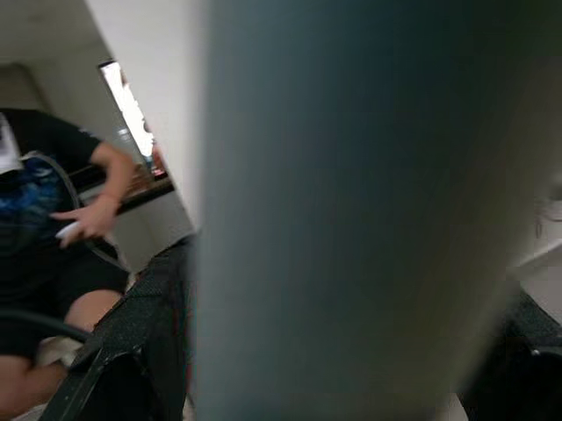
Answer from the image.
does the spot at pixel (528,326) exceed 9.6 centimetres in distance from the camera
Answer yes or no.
no

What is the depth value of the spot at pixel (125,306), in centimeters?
about 7.0 centimetres

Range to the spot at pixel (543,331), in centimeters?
about 6.3 centimetres

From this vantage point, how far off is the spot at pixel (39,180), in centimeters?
about 89.7 centimetres

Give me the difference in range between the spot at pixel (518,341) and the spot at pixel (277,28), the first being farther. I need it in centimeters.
about 3.0 centimetres

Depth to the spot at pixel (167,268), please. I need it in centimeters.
about 7.8 centimetres

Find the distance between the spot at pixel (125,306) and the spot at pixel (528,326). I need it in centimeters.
about 7.5 centimetres

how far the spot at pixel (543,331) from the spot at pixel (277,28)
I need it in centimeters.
about 6.7 centimetres

